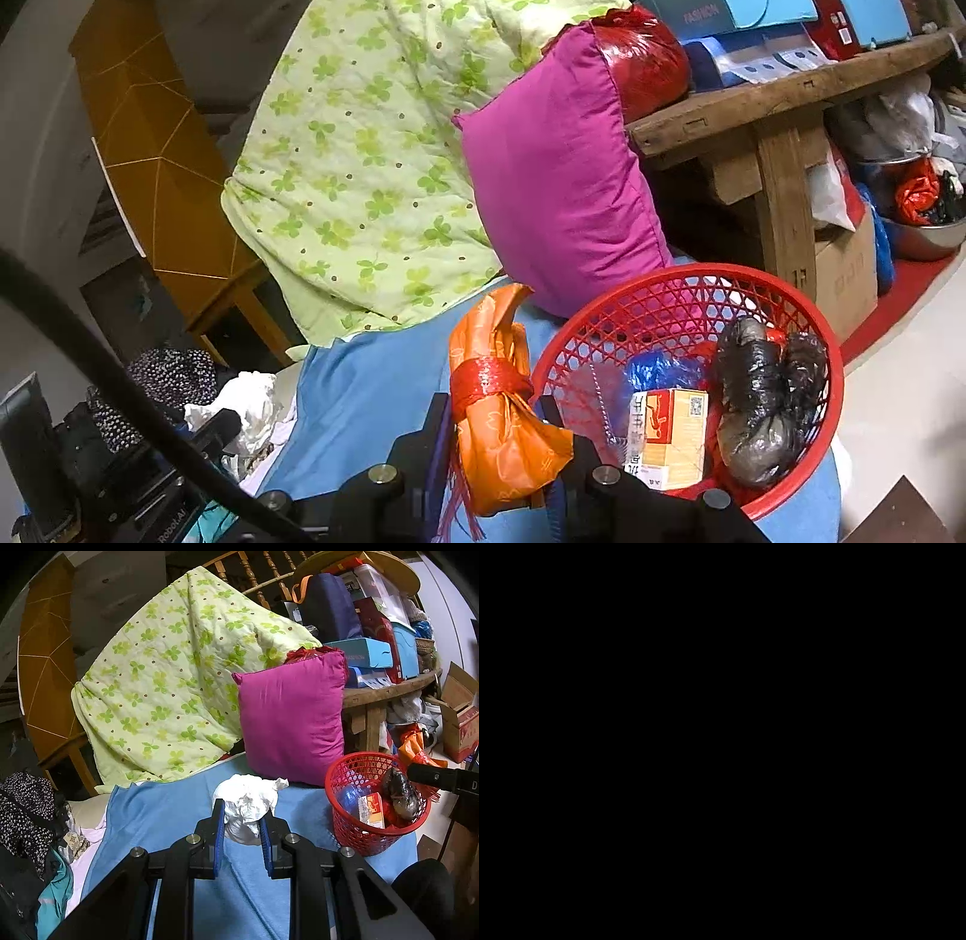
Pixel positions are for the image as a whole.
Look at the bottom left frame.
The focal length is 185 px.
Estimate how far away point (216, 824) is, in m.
0.096
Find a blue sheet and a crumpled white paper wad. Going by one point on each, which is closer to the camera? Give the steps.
Blue sheet: at (167, 820), depth ≈ 57.9 cm
Crumpled white paper wad: at (247, 803), depth ≈ 12.2 cm
Comparison: 12.2 < 57.9
Answer: crumpled white paper wad
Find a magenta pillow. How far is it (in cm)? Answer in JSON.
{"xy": [291, 718], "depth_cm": 45.5}
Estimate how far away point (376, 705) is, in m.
0.534
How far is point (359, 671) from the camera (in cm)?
50.6
